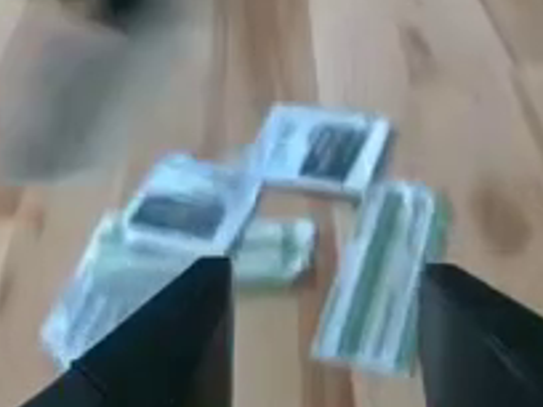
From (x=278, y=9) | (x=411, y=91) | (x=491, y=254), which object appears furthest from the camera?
(x=278, y=9)

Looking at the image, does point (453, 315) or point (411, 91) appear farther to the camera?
point (411, 91)

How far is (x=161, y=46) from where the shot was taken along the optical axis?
1.517 feet

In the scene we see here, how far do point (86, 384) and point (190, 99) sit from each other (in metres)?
0.358

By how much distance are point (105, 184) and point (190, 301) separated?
0.297m

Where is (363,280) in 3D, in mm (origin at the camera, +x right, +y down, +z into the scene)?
(34, 29, 327)

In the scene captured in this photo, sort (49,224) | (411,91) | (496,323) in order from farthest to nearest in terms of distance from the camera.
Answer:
(411,91) > (49,224) > (496,323)

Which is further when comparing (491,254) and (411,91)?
(411,91)

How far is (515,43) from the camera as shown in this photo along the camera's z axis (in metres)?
0.432

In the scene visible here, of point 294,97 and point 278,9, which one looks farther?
point 278,9

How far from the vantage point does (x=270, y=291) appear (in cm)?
32.9

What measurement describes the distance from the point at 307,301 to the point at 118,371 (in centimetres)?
25.1

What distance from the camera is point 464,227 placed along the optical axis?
0.344m

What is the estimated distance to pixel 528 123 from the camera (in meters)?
0.386

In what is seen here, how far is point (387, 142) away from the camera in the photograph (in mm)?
385

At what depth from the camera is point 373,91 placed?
0.413 meters

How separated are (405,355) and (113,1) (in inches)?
6.63

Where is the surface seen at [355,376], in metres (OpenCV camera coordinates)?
(0.028, 0.059, 0.298)

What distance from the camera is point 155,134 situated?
0.406 meters

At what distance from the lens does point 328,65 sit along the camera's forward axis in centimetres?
43.4

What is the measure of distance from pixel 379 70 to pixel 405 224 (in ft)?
0.362

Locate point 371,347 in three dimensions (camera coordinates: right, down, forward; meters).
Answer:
(0.035, 0.050, 0.306)

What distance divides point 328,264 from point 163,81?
0.506 ft
